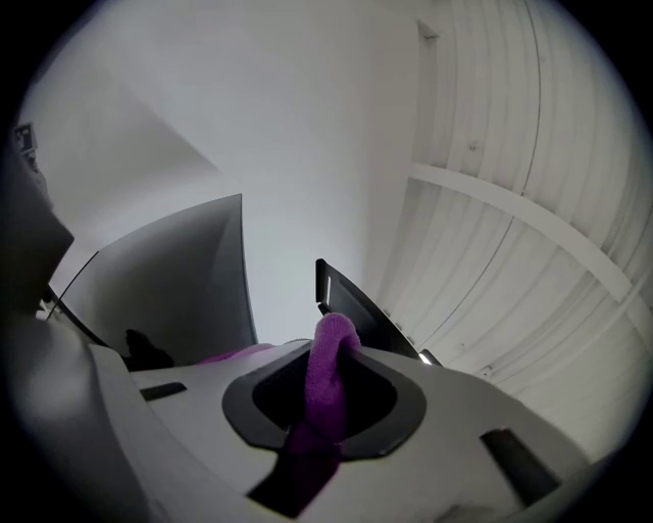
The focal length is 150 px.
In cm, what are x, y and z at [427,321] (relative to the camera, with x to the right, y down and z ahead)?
(98.1, 58.7, 131.8)

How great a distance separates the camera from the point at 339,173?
0.718 meters

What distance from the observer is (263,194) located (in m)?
0.619

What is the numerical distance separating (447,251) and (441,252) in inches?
2.05

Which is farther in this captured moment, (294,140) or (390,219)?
(390,219)

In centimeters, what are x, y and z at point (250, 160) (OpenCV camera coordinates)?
(-31.2, -40.9, 51.9)

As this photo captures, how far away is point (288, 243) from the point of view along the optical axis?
2.656 feet

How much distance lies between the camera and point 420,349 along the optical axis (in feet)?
4.763

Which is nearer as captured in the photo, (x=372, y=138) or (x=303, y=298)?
(x=372, y=138)

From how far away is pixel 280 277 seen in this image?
2.971 ft

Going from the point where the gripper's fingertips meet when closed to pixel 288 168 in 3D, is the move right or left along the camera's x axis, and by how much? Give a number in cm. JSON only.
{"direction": "left", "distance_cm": 16.6}

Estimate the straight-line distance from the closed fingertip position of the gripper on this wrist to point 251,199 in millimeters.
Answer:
678

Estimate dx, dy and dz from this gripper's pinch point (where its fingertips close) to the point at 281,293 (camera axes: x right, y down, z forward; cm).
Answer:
(-30.1, 15.6, 87.4)

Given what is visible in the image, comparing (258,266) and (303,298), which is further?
(303,298)

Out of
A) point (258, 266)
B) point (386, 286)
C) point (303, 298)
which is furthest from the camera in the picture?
point (386, 286)

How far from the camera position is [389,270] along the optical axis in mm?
1473

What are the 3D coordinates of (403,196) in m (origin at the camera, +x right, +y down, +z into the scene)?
(0.553, -0.478, 1.012)

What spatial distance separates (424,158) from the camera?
89.5 centimetres

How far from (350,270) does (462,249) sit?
839 mm

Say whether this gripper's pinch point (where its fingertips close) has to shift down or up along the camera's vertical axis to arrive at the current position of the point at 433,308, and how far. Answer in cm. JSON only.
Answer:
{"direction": "down", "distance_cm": 37.9}

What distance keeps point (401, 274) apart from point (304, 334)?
1138mm

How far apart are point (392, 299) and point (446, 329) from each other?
0.695 m

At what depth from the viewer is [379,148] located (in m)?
0.726

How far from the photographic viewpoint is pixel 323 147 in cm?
61.5

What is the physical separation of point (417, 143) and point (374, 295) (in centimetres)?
143.0

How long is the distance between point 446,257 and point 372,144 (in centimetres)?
94.8

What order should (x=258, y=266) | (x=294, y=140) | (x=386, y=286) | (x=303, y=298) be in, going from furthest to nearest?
(x=386, y=286) > (x=303, y=298) > (x=258, y=266) > (x=294, y=140)
